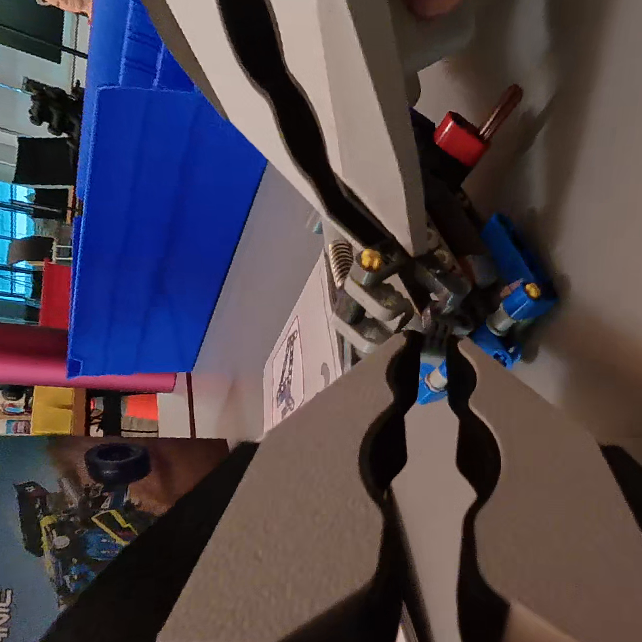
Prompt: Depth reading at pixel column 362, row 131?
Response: 128 millimeters or so.

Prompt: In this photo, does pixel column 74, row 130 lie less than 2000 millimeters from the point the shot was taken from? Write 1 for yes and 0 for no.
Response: 0

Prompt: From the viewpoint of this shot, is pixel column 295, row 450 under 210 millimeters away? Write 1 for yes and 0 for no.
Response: 1

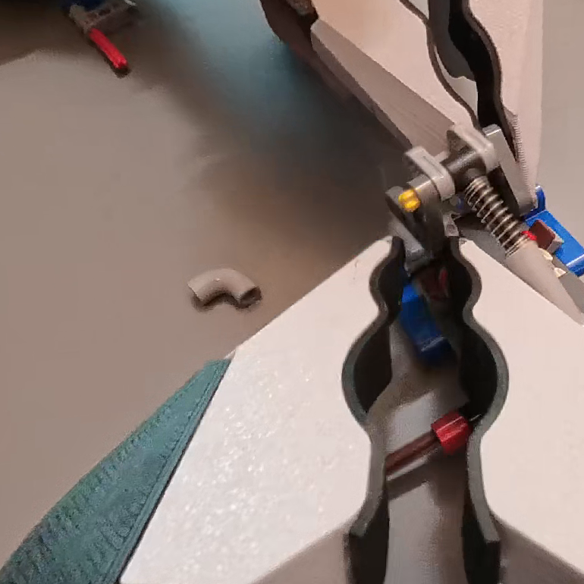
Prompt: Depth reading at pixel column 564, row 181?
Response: 192 millimeters or so.

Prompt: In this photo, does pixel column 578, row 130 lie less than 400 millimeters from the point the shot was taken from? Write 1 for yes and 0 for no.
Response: 1

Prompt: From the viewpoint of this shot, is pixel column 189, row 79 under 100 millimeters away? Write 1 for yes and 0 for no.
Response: 0

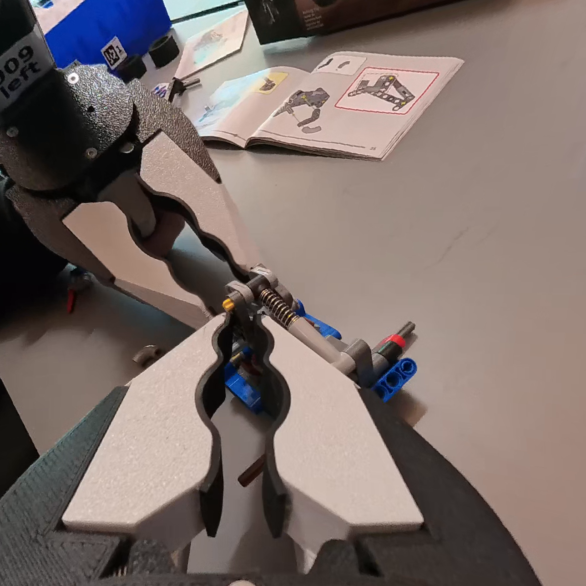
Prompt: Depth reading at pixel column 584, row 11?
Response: 292 millimeters or so.

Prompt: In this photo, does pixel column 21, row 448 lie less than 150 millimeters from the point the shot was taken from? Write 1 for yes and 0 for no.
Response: 0

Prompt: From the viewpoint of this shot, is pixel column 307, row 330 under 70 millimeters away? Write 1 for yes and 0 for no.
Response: 0

